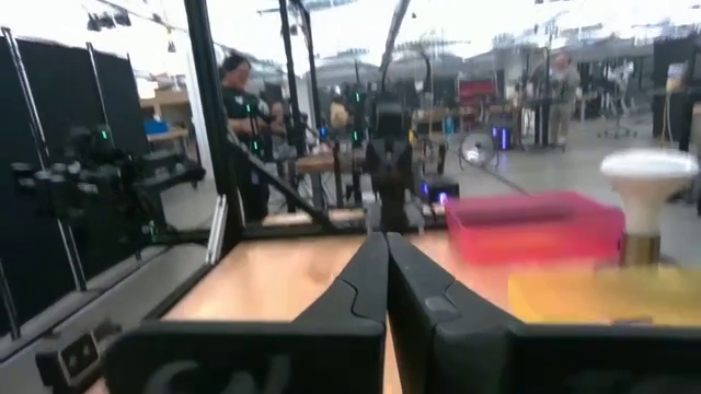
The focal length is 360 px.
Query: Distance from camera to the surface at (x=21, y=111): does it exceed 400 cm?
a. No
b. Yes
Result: a
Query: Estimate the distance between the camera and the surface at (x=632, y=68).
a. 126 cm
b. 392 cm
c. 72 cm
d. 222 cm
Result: b
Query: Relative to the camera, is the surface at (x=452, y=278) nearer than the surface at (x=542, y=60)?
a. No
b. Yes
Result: b
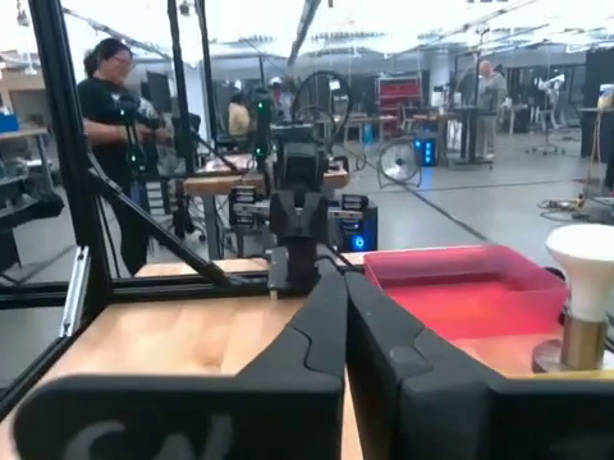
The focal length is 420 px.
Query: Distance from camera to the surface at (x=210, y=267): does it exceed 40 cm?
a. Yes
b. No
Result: a
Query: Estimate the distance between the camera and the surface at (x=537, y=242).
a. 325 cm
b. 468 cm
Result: a
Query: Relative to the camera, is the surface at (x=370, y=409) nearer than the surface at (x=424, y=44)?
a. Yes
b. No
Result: a
